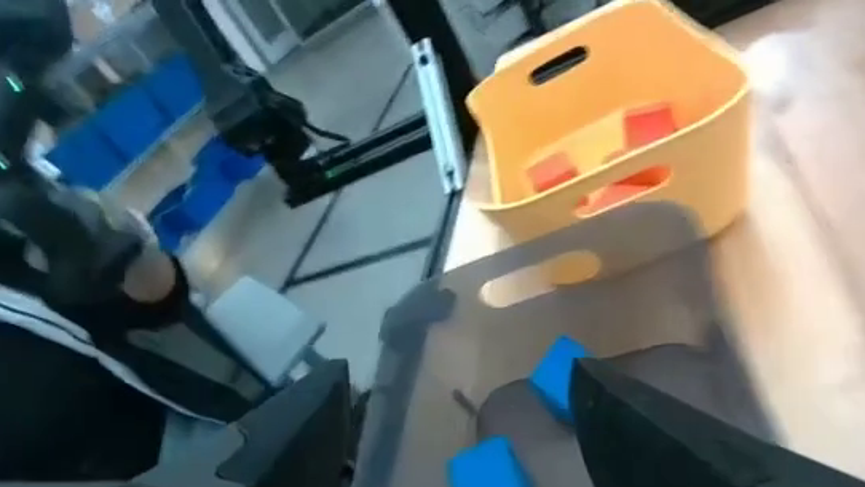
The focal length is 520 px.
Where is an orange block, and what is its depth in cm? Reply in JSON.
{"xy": [552, 170], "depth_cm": 35.2}
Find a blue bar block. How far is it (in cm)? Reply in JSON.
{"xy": [489, 484], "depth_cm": 22.3}
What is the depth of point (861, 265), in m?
0.224
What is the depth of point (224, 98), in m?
0.621
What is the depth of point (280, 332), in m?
0.643
